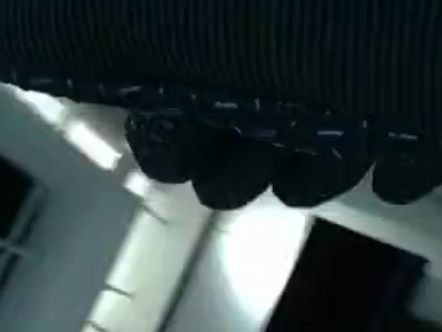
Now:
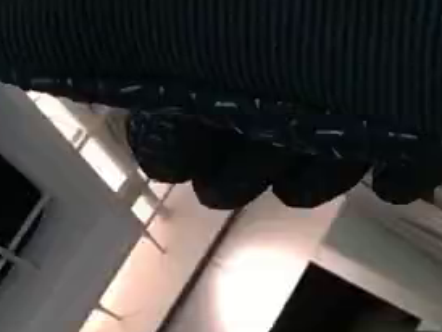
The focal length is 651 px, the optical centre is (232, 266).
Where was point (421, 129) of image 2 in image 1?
on the gripper
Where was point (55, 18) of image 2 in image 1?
on the gripper
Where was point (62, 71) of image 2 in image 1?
on the gripper
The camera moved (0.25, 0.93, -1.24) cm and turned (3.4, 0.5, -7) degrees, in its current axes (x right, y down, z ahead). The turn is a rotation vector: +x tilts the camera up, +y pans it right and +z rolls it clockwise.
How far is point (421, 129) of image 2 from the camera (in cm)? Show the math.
In image 1: it moves with the camera, so can't triangulate
Depth by eye ≈ 6.6 cm
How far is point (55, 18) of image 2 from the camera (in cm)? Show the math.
In image 1: it moves with the camera, so can't triangulate
Depth by eye ≈ 7.5 cm
